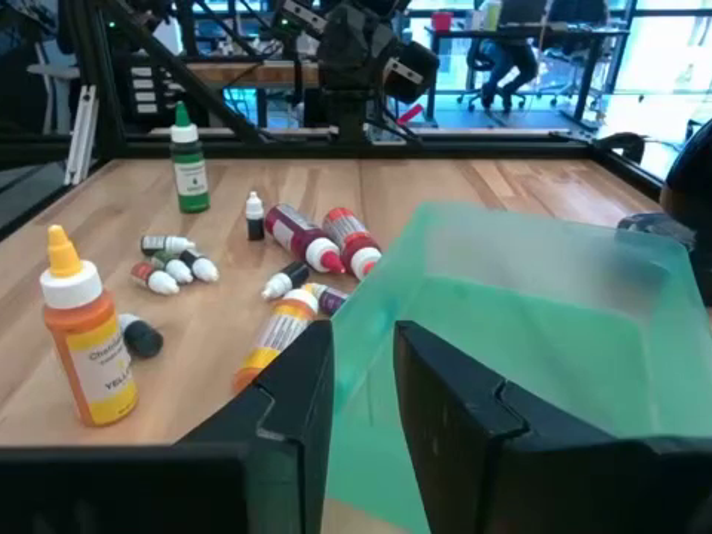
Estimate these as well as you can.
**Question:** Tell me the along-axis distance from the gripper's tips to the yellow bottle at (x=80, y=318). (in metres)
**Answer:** ~0.121 m

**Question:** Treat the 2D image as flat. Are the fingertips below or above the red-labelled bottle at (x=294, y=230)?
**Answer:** below

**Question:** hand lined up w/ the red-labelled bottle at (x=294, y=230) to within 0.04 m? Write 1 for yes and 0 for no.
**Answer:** 0

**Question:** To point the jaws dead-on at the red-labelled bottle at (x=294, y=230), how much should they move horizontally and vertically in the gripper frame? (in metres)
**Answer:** left by 0.041 m / down by 0.069 m

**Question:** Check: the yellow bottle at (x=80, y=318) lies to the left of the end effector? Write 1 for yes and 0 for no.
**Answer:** 1

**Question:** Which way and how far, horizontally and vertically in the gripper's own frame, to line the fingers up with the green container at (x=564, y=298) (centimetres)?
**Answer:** right by 17.8 cm / down by 10.4 cm

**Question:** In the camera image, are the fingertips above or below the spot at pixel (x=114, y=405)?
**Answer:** above

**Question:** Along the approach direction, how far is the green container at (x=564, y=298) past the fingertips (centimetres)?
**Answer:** ~25.4 cm

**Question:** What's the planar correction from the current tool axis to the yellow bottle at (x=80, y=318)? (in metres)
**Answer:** left by 0.134 m / down by 0.054 m

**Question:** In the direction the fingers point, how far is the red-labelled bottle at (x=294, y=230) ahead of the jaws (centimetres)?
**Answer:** ~32.7 cm

